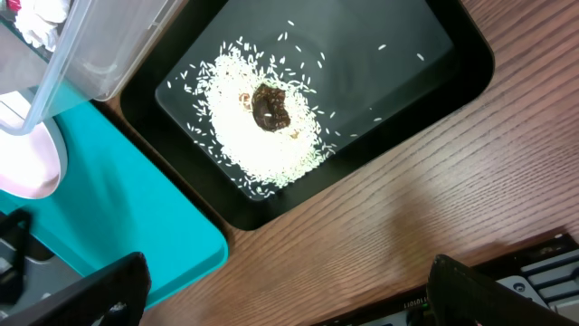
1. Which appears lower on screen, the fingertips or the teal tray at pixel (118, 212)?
the fingertips
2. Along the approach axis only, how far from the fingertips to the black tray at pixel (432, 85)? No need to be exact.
17 centimeters
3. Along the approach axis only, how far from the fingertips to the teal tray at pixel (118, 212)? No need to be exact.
27 centimeters
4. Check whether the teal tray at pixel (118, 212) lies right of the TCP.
no
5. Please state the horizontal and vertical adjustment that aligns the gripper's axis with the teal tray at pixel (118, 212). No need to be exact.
left by 24 centimeters and down by 16 centimeters
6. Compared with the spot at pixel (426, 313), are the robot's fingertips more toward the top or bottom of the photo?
top
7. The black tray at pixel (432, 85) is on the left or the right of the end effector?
right
